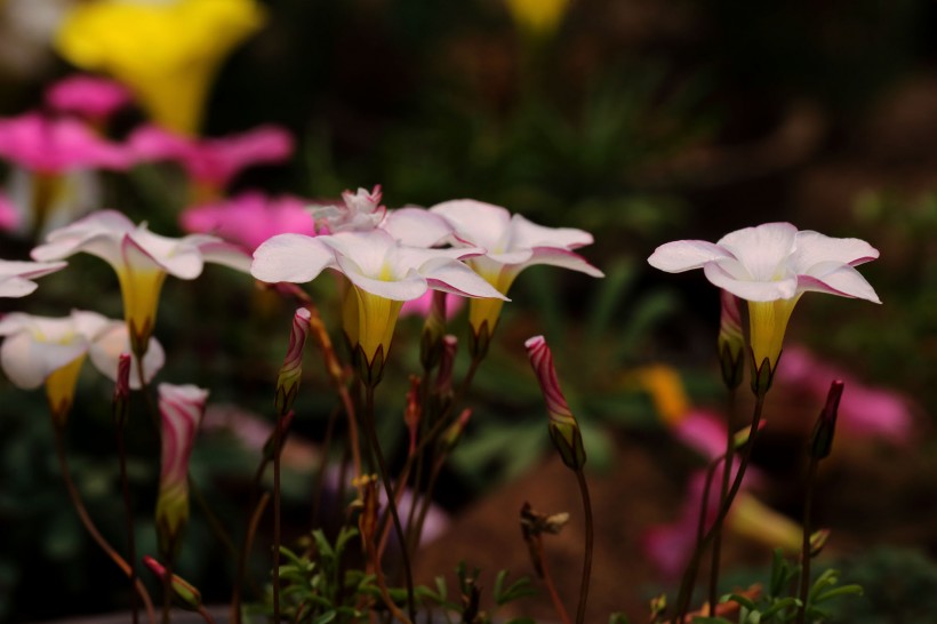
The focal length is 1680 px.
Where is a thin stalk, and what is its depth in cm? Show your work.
Location: (390, 497)
Edges: (365, 390), (415, 618)
Apparent size = √((415 − 365)² + (618 − 390)²) = 233 px
True size ≈ 3.1 cm
Depth = focal length × true size / apparent size = 1680 × 3.1 / 233 = 22.4 cm
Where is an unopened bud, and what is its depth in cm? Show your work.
Location: (557, 406)
Edges: (534, 337), (578, 470)
Apparent size = √((578 − 534)² + (470 − 337)²) = 140 px
True size ≈ 1.8 cm
Depth = focal length × true size / apparent size = 1680 × 1.8 / 140 = 21.6 cm
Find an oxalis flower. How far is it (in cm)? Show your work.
Location: (369, 280)
Edges: (253, 264), (502, 298)
Apparent size = √((502 − 253)² + (298 − 264)²) = 251 px
True size ≈ 3.2 cm
Depth = focal length × true size / apparent size = 1680 × 3.2 / 251 = 21.4 cm
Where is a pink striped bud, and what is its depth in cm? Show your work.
Location: (177, 460)
Edges: (166, 558), (184, 386)
Apparent size = √((184 − 166)² + (558 − 386)²) = 173 px
True size ≈ 2.4 cm
Depth = focal length × true size / apparent size = 1680 × 2.4 / 173 = 23.3 cm
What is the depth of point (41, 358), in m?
0.237
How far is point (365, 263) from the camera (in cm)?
21.5
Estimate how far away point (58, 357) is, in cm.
23.7
